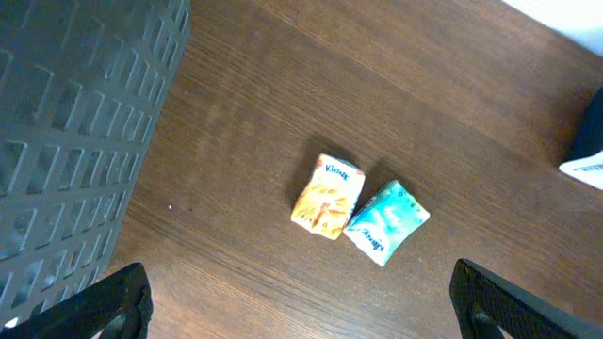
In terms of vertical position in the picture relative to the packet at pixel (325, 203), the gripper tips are further down.
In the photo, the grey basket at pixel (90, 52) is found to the left of the gripper.
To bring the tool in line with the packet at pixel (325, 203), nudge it right.
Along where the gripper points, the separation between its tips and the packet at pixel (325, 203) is 7.5 inches.
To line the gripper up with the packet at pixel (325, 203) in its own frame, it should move 0.9 inches to the right and 3.7 inches down.
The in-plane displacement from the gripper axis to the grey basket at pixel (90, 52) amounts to 4.4 inches to the left and 2.3 inches up.
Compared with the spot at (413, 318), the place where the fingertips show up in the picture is higher.
